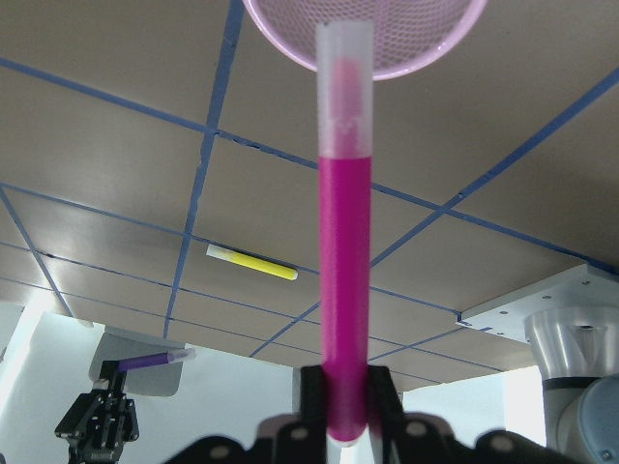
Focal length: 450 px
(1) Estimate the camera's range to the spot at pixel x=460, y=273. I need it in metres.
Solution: 0.581
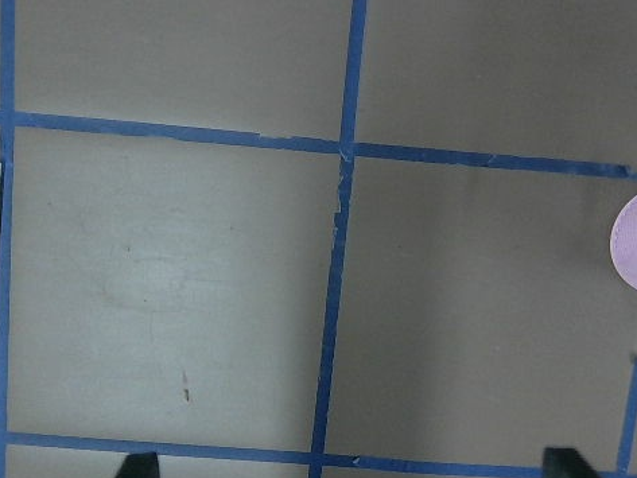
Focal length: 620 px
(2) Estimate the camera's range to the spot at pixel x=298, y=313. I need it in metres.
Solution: 0.468
